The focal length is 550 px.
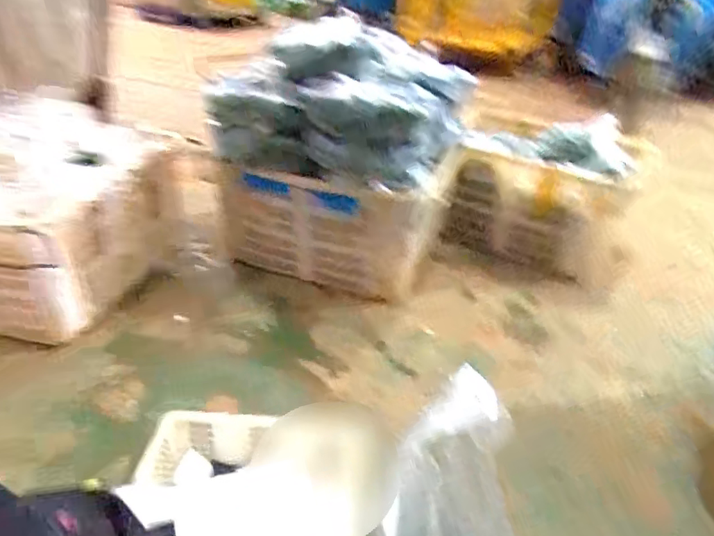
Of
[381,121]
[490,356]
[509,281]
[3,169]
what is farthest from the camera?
[509,281]

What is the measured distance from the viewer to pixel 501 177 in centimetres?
172.3

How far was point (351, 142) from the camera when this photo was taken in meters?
1.382

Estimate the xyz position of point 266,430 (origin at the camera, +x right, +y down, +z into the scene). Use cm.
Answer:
(-16.2, 29.2, 99.9)

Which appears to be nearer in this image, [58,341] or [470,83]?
[58,341]

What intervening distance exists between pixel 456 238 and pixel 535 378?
1.657 ft

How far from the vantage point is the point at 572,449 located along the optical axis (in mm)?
1176

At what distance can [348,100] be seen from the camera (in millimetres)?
1307

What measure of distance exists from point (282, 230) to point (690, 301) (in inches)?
62.98

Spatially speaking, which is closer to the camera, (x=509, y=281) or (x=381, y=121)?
(x=381, y=121)

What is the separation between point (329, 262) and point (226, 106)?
0.503 meters

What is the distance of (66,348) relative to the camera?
4.406 ft

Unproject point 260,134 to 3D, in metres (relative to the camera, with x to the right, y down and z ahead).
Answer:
(-0.248, -0.344, 1.426)

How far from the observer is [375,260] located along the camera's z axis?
157.4 cm

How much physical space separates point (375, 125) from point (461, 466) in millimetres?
824

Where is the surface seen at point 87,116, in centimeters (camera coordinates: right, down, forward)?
(-66.9, -37.7, 137.6)

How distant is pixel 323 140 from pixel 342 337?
1.659 feet

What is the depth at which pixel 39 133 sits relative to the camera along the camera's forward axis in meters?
1.204

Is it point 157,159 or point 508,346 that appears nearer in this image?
point 157,159

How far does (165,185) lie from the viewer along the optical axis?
4.813 ft

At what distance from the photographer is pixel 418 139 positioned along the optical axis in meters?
1.384

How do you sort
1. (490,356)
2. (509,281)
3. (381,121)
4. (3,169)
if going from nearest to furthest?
1. (3,169)
2. (381,121)
3. (490,356)
4. (509,281)

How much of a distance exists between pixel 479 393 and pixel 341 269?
1066 mm
